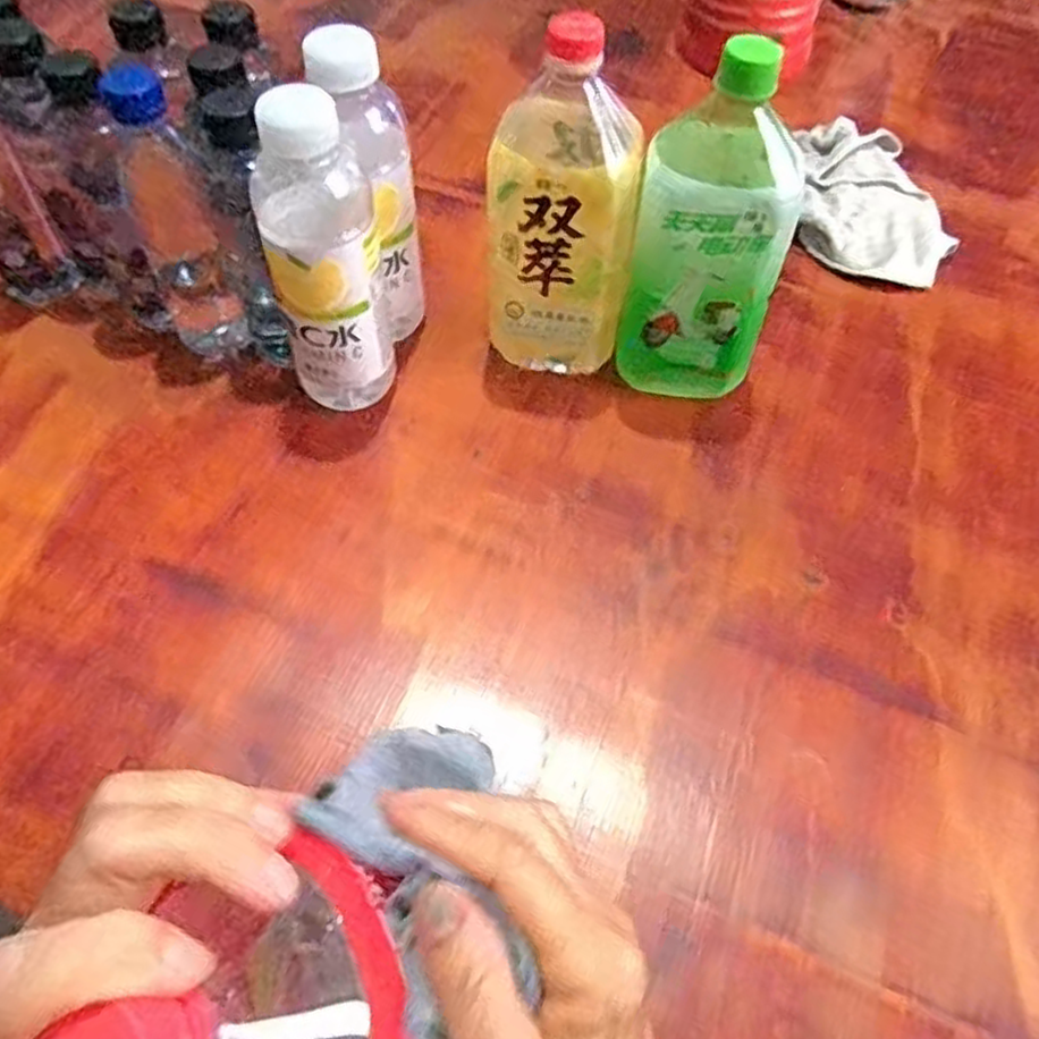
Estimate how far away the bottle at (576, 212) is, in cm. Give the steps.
Edge pixels: (585, 11), (536, 371)
True size ≈ 22.8 cm
Size in the image = √((585 − 536)² + (371 − 11)²) = 363 px
Focal length ≈ 820 px
Depth = focal length × true size / size in the image = 820 × 22.8 / 363 = 51.5 cm
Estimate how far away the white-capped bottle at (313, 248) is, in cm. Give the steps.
Edge pixels: (287, 83), (364, 409)
True size ≈ 19.9 cm
Size in the image = √((364 − 287)² + (409 − 83)²) = 335 px
Depth = focal length × true size / size in the image = 820 × 19.9 / 335 = 48.7 cm
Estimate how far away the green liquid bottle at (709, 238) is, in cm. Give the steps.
Edge pixels: (746, 32), (685, 399)
True size ≈ 22.8 cm
Size in the image = √((746 − 685)² + (399 − 32)²) = 372 px
Depth = focal length × true size / size in the image = 820 × 22.8 / 372 = 50.3 cm
